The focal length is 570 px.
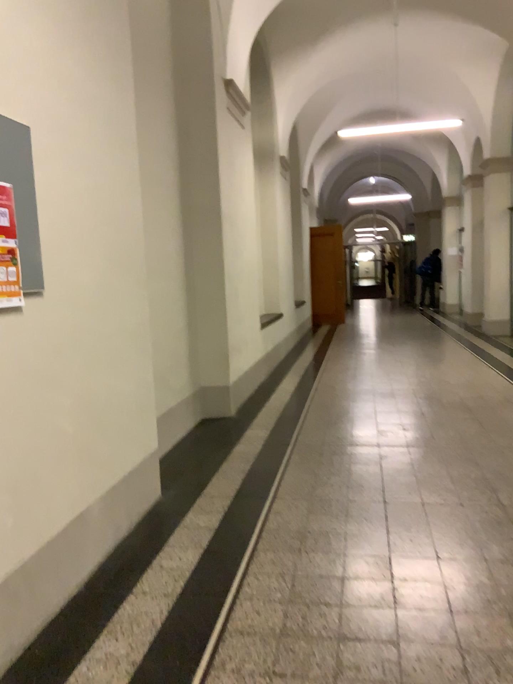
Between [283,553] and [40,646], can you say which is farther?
[283,553]

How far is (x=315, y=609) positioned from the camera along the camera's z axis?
6.98 ft

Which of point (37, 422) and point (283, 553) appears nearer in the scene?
point (37, 422)

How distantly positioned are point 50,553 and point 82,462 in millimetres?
377

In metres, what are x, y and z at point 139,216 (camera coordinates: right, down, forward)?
(-0.62, -0.63, 3.04)

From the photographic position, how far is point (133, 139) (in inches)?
118

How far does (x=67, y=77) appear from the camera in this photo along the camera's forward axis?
228 centimetres

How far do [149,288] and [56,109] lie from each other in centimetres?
152

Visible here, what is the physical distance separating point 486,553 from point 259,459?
1687mm

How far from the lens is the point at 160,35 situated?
159 inches

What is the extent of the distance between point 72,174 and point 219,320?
2.73 m

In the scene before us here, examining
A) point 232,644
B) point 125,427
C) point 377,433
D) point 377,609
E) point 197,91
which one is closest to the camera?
point 232,644

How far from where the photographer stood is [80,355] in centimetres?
237

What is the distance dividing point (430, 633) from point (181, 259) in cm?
355

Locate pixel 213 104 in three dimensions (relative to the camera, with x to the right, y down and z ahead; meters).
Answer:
(-0.36, -1.99, 4.90)

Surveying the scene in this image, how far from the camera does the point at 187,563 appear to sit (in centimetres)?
250

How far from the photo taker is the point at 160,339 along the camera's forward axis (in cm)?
373

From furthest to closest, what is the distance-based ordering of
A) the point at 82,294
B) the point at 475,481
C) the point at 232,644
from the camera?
the point at 475,481 > the point at 82,294 > the point at 232,644

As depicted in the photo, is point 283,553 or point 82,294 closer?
point 82,294

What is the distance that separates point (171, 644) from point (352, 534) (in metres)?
1.08

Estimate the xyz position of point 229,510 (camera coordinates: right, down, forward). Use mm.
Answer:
(-138, 949, 3062)

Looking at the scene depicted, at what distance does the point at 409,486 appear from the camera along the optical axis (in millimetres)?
3289

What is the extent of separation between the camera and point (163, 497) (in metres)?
3.28
